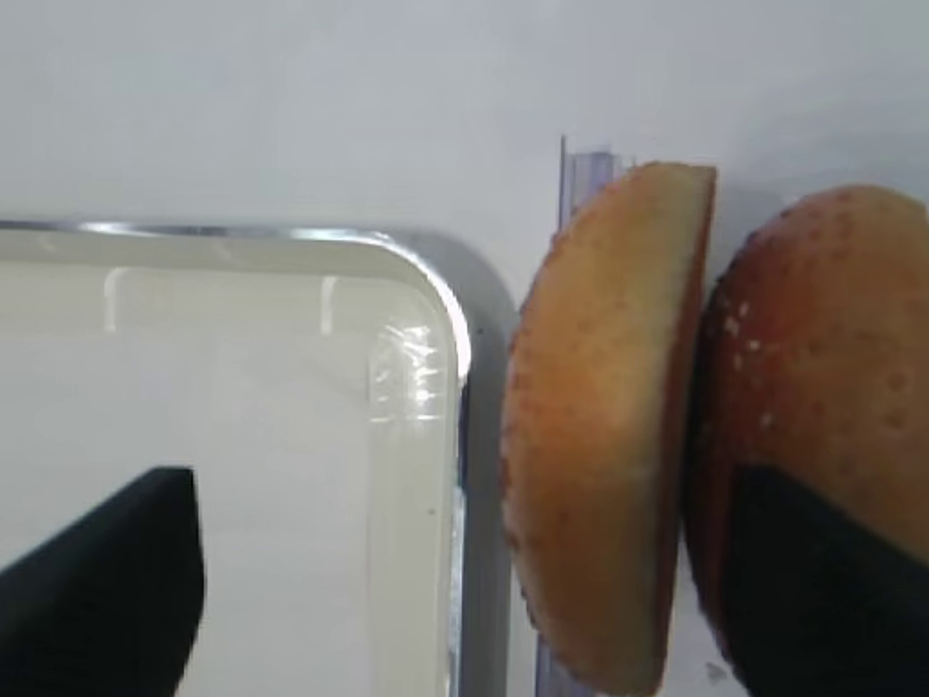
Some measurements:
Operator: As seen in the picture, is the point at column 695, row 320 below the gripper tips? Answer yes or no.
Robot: no
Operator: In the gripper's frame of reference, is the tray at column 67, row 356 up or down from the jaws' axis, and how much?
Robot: down 2.9cm
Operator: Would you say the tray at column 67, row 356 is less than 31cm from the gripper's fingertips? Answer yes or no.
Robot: yes
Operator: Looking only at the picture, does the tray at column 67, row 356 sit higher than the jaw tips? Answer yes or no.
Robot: yes
